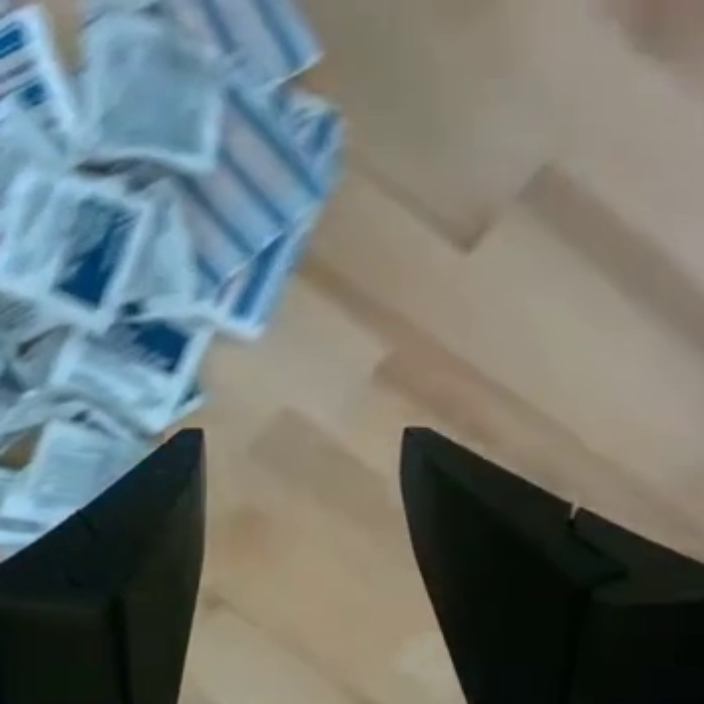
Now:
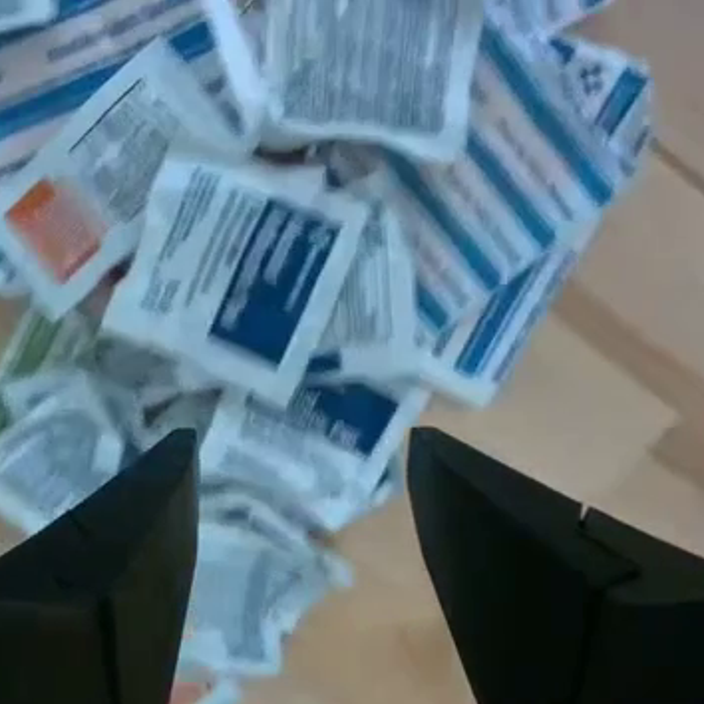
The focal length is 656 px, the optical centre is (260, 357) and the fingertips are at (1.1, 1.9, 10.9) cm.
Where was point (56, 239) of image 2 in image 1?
out of view
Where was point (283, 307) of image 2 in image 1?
[102, 270]
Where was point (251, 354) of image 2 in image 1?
[85, 303]
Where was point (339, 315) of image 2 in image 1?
[143, 275]
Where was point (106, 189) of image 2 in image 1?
out of view
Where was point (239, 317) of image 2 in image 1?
[72, 277]
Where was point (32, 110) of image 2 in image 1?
out of view
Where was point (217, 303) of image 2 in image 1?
[56, 267]
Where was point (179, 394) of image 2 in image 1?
[43, 334]
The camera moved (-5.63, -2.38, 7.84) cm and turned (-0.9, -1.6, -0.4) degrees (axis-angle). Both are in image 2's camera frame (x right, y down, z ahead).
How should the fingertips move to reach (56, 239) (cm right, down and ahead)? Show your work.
In image 1: out of view, so can't triangulate
Estimated depth ≈ 16.0 cm
Right of the camera = (x − centre x) × depth ÷ focal length = (56 − 260) × 16.0 ÷ 656 = -5.0 cm
Down from the camera = (y − centre y) × depth ÷ focal length = (239 − 357) × 16.0 ÷ 656 = -2.9 cm
Offset = (right, down, depth) − fingertips = (-5.0, -2.9, 16.0) − (1.1, 1.9, 10.9) = (-6.1, -4.8, 5.1) cm
Would closing now pinch that exact spot? no
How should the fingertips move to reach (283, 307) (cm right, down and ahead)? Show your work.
In image 1: (102, 270)
Lens distortion: small
With the camera's turn undone = (102, 270) rotated by (0.9, 1.6, 0.4) degrees = (122, 259)
Shift in x = 122 − 283 = -161 px
Pixels from centre = 122 − 260 = -138 px
Depth = (focal length × move right − pixels from centre × move ahead) ÷ shift = (656 × (-5.63) − (-138) × 7.84) ÷ (-161) = (-3693.28 − (-1081.92)) ÷ (-161) = -2611.36 ÷ (-161) = 16.2 cm
Right of the camera = (x − centre x) × depth ÷ focal length = (283 − 260) × 16.2 ÷ 656 = 0.6 cm
Down from the camera = (y − centre y) × depth ÷ focal length = (307 − 357) × 16.2 ÷ 656 = -1.2 cm
Offset = (right, down, depth) − fingertips = (0.6, -1.2, 16.2) − (1.1, 1.9, 10.9) = (-0.5, -3.1, 5.3) cm
Would closing now pinch that exact spot? no
